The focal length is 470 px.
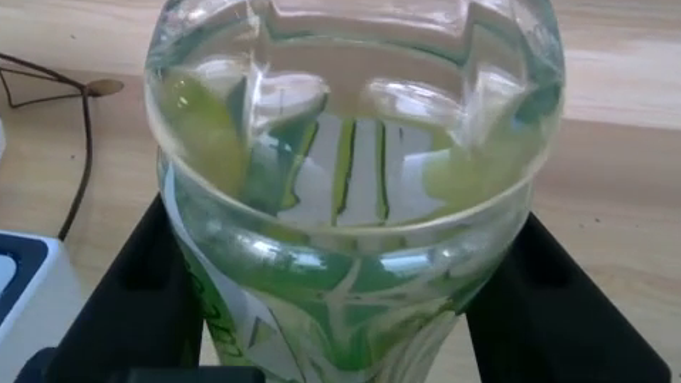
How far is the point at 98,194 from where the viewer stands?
0.37m

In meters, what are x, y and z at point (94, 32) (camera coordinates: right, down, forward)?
(-0.293, -0.190, 0.523)

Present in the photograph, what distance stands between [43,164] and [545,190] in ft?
1.44

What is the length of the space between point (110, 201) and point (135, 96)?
194 millimetres

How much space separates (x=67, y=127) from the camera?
0.45 m

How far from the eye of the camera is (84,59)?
0.55m

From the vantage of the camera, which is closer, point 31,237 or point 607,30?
point 31,237

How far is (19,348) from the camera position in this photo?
0.21m

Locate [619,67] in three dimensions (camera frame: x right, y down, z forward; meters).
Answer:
(0.260, -0.117, 0.458)

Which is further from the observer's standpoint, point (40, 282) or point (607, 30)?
point (607, 30)

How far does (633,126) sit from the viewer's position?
0.49 m

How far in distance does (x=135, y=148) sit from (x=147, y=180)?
56 mm

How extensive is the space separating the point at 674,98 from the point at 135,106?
54.3 centimetres

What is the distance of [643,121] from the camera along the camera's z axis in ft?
1.60

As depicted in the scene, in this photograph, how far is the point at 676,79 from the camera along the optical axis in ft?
1.50

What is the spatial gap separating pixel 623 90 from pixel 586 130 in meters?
0.05

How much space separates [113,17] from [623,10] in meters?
0.52

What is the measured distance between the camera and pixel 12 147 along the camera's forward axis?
421 millimetres

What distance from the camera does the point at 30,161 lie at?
0.41 meters

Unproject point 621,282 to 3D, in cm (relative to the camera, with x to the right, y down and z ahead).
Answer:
(18.6, 6.0, 33.3)
